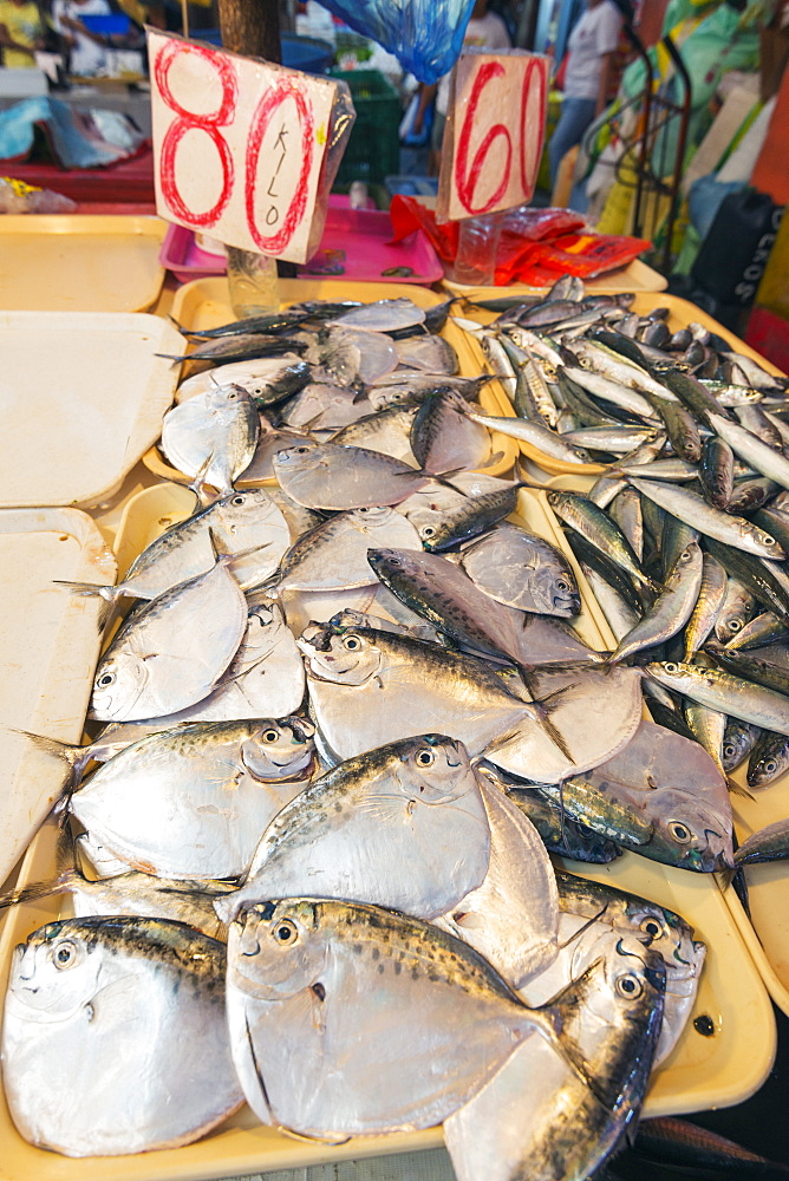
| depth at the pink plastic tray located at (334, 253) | 89.3 centimetres |
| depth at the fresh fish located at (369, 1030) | 31.6 centimetres |
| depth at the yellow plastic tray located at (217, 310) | 76.5 centimetres |
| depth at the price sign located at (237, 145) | 62.5 centimetres |
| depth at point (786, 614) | 46.8 centimetres |
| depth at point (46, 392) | 61.7 centimetres |
